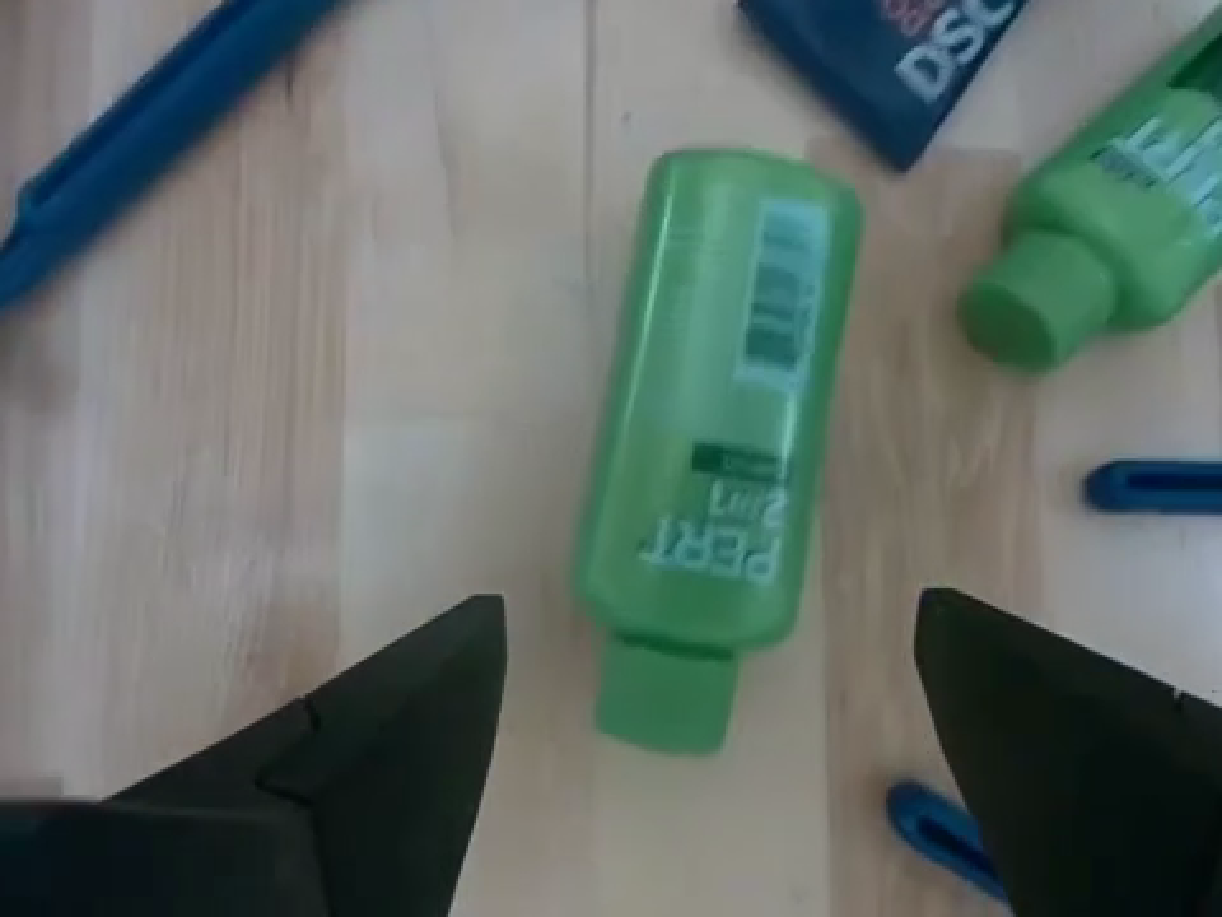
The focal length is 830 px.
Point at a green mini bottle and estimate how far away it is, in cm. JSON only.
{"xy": [711, 439], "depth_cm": 12.8}
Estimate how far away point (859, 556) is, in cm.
16.1
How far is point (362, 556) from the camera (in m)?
0.15
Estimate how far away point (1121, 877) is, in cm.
6.9
